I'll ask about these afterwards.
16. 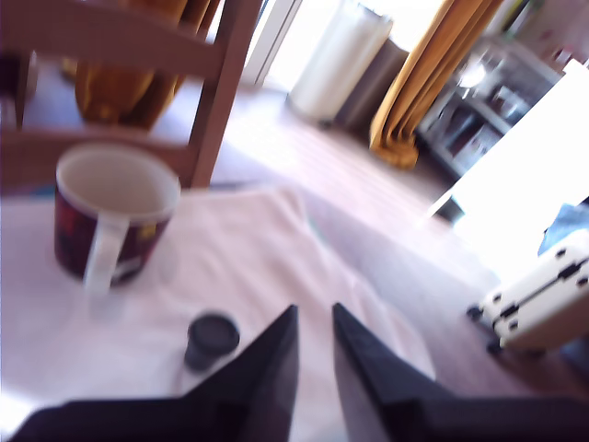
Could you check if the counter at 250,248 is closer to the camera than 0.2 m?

no

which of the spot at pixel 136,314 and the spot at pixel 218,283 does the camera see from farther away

the spot at pixel 218,283

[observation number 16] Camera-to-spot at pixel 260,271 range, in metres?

approx. 0.425 m

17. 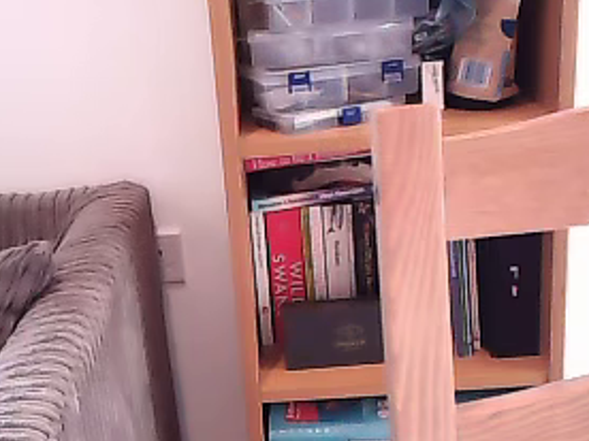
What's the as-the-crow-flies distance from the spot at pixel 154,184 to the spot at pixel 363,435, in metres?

approx. 0.488 m

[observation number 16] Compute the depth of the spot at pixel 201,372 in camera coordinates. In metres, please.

approx. 0.308 m

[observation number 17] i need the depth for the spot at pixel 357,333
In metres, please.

approx. 1.229 m

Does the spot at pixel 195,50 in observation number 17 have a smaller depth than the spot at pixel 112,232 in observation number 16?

no

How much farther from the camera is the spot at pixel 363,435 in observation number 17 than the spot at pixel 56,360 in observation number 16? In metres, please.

0.973 m

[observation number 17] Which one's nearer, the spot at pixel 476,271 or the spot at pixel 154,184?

the spot at pixel 476,271

